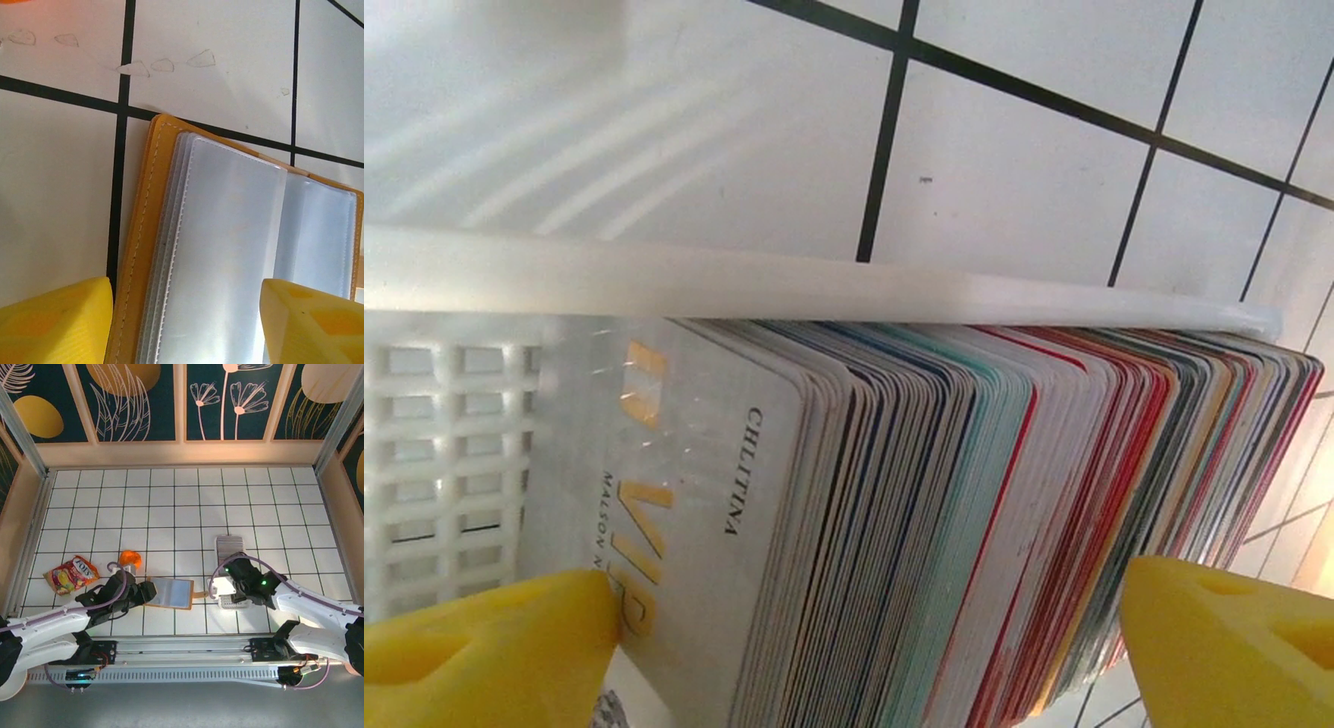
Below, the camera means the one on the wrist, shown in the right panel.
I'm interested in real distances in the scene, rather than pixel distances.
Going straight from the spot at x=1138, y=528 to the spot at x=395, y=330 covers 142 millimetres.
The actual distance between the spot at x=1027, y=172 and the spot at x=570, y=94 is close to 108 millimetres.
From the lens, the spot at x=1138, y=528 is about 129 millimetres away.
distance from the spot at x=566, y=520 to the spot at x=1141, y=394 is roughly 104 millimetres
